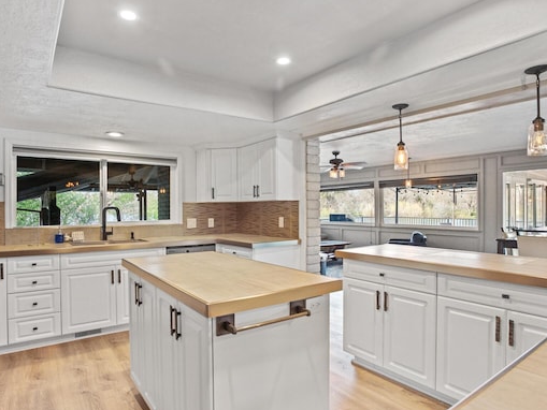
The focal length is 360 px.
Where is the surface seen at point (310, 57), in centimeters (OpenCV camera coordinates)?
(26, -108, 264)

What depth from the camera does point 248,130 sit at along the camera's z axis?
3840 mm

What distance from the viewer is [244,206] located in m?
5.08

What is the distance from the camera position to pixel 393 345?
2.53 metres

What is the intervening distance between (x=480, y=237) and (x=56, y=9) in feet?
25.3

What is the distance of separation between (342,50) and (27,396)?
3.24 meters

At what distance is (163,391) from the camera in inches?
73.3

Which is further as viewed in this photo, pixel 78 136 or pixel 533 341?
pixel 78 136

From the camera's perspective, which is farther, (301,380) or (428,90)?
(428,90)

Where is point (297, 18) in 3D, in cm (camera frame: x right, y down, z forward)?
(14, -109, 210)

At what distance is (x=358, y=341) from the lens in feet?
9.06

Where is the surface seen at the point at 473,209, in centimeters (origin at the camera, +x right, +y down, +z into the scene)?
(419, 10, 765)

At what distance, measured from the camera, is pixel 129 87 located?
2.67 metres

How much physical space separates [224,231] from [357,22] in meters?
3.49

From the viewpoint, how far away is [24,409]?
2245 mm

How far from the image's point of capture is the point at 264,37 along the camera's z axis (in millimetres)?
2306

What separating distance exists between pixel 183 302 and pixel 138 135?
2.95 metres

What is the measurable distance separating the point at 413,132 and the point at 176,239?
354 centimetres

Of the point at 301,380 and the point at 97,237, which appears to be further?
the point at 97,237

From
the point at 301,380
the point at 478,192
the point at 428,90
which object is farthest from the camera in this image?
the point at 478,192

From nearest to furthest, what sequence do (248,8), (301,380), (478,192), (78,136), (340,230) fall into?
(301,380) < (248,8) < (78,136) < (478,192) < (340,230)

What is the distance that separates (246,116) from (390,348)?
2.25 metres

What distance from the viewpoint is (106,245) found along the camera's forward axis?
355 cm
